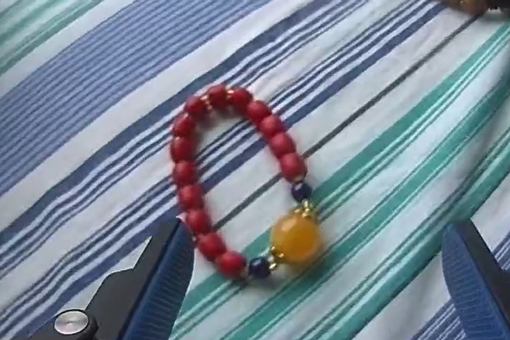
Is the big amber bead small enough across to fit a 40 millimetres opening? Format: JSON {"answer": true}
